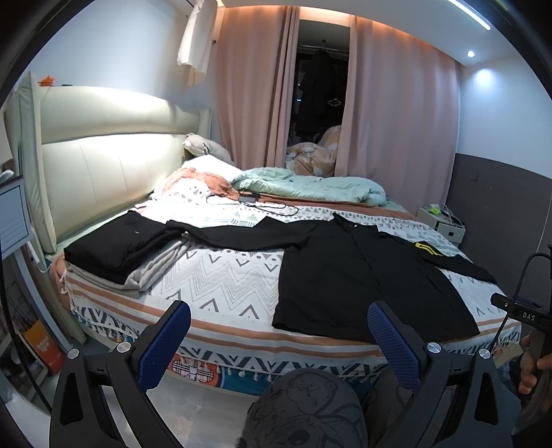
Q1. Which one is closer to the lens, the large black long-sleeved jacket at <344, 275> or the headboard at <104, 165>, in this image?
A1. The large black long-sleeved jacket is nearer.

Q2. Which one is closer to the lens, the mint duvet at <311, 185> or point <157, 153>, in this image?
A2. Point <157, 153> is nearer.

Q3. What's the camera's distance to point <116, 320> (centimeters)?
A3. Roughly 33.2 cm.

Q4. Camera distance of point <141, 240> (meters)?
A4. Roughly 0.436 m from the viewpoint.

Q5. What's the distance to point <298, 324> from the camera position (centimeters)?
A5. Somewhere near 35.1 cm.

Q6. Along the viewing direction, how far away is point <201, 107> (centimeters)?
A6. The depth is 165.5 cm.

